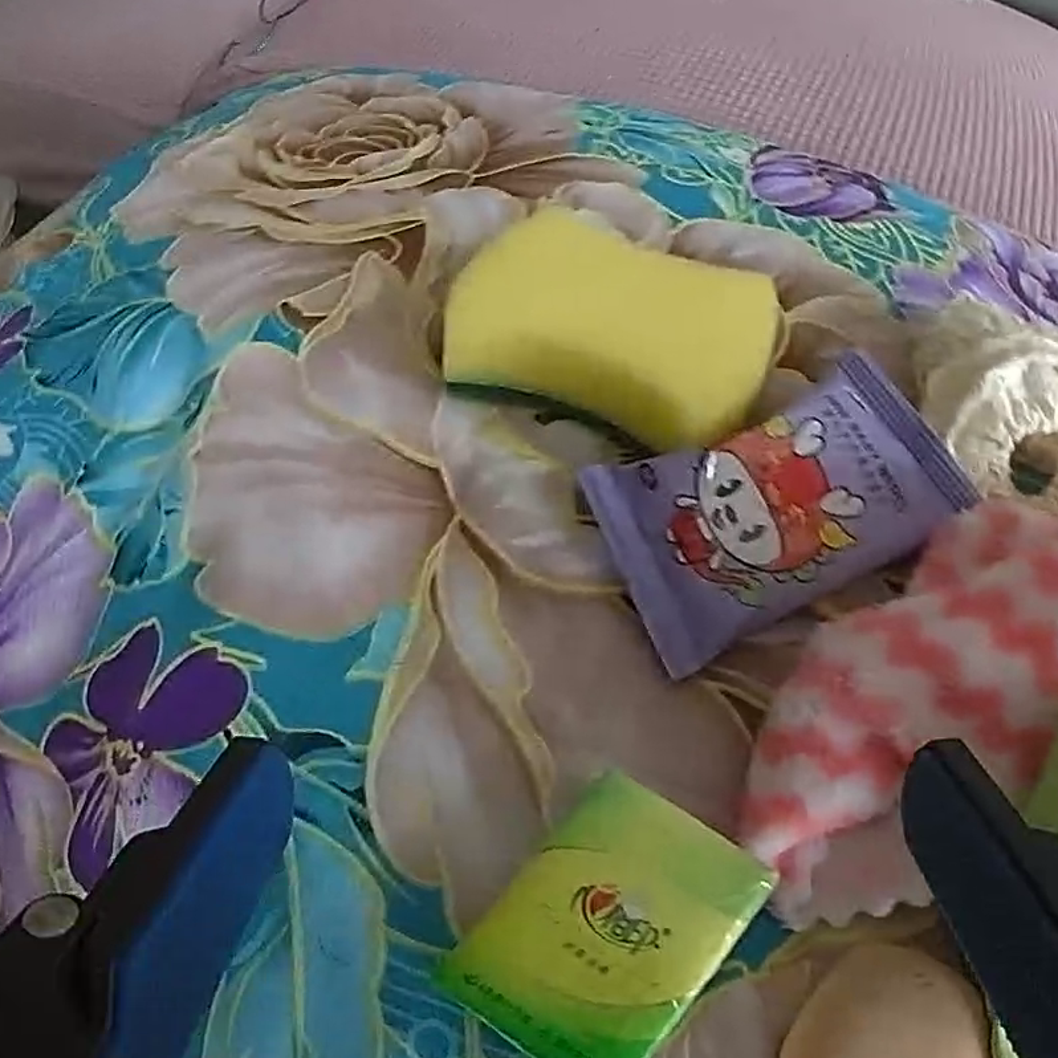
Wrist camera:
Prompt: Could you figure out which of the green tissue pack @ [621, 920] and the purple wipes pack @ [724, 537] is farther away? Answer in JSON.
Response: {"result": "purple wipes pack"}

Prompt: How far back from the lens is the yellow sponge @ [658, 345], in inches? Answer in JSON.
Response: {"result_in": 9.2}

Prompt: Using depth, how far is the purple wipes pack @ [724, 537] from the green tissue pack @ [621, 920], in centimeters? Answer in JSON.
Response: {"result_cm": 10.0}

